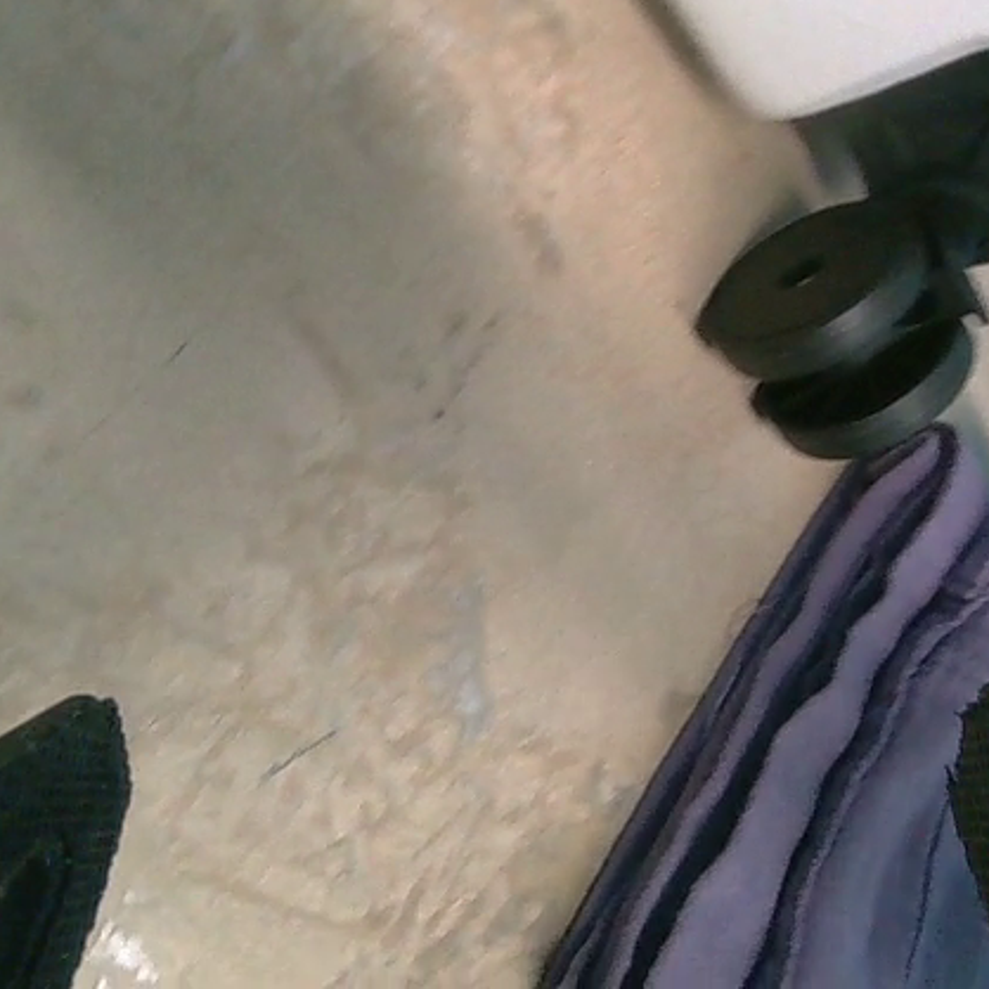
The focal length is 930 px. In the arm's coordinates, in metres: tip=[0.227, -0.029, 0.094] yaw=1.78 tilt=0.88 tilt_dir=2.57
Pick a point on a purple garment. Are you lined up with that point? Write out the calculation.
Purple garment: at (907, 753)
Where the gripper would land if lowered straight down: (212, 652)
Gap right in the image ≈ 0.167 m
Gap up in the image ≈ -0.037 m
Image right, in the arm's axes = (cos(yaw), sin(yaw)) = (cos(1.78), sin(1.78)) = (-0.208, 0.978)
Image up, in the arm's axes = (-sin(yaw), cos(yaw)) = (-0.978, -0.208)
Move = gap right × image right + gap up × image up = 0.167 × (-0.208, 0.978) + (-0.037) × (-0.978, -0.208) = (0.001, 0.171) m
Goal = tip + move = (0.227, -0.029) + (0.001, 0.171) = (0.228, 0.142) m
Length of the move = √(0.001² + 0.171²) = 0.171 m
Lined up (within 0.02 m)? 0.171 ≥ 0.02, so no
